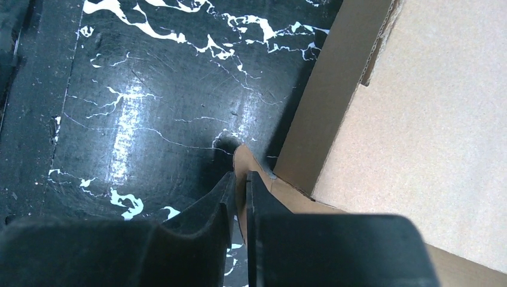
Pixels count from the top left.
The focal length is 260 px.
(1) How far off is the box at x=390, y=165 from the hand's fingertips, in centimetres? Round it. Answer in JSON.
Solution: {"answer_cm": 8}
